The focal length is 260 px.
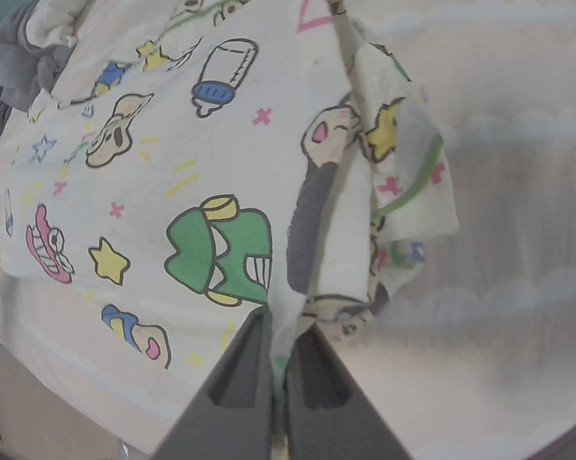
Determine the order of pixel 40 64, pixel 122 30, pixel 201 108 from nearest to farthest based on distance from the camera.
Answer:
1. pixel 201 108
2. pixel 122 30
3. pixel 40 64

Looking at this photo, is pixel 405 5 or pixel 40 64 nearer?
pixel 405 5

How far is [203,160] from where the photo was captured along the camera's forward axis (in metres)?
0.094

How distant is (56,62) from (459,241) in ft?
1.552

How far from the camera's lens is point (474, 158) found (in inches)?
4.12

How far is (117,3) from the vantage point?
0.215m

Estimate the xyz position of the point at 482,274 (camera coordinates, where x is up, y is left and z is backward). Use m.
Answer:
(-0.023, -0.084, -0.101)

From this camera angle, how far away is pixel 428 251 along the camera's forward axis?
0.356 ft

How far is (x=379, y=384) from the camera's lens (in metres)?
0.111

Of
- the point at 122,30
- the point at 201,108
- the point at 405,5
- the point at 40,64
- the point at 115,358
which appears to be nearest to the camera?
the point at 201,108

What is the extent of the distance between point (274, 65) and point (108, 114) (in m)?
0.102

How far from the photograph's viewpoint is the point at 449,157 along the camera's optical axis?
10.8 cm

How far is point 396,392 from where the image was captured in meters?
0.109

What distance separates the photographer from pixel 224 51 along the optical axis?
0.088 metres

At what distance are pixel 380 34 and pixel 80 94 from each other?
30.4 cm

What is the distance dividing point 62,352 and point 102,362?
67mm

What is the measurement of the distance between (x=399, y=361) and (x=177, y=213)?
0.112 m

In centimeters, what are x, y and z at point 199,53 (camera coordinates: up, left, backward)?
(7.7, 3.9, -9.5)

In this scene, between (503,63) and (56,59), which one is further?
(56,59)

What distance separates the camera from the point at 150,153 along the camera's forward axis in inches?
3.83

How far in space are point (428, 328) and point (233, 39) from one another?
0.146 m

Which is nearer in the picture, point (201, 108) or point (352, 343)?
point (201, 108)

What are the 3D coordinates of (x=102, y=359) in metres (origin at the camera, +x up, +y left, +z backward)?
(-0.103, 0.132, -0.163)
